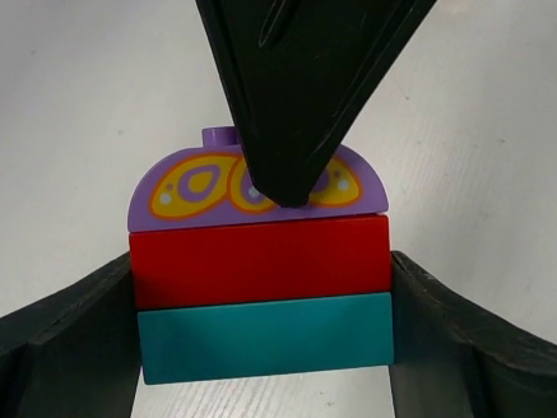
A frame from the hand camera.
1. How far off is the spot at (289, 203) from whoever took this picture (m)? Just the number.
0.116
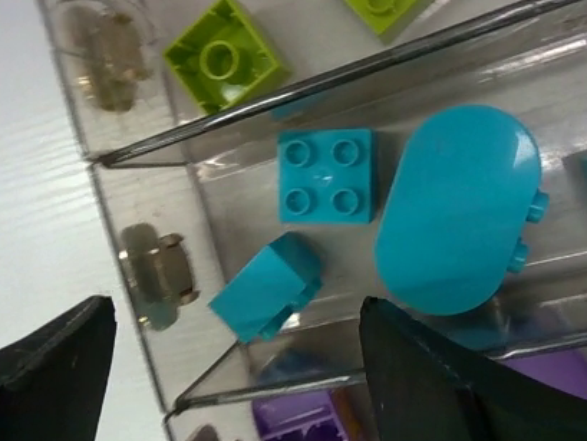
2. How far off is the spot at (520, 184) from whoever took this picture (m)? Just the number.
0.167
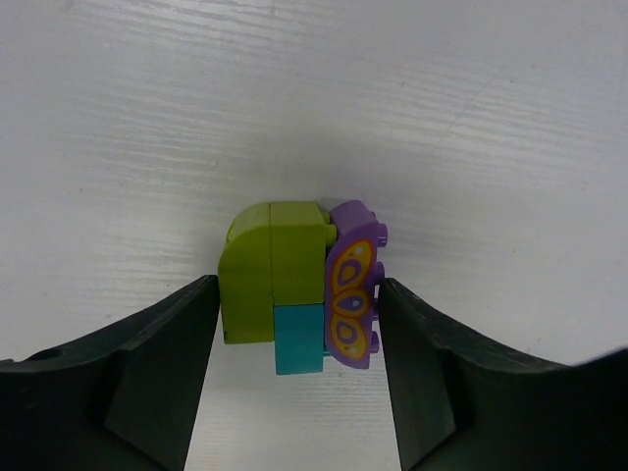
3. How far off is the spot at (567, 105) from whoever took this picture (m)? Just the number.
0.158
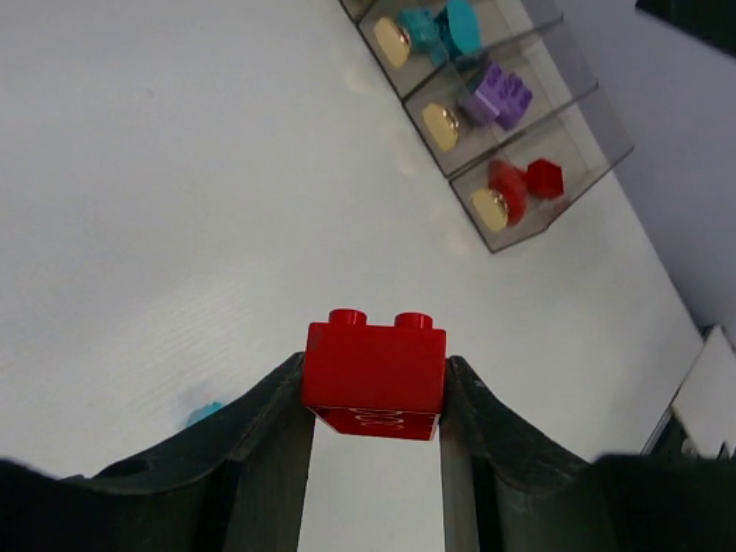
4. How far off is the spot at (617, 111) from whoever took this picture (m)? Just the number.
0.684
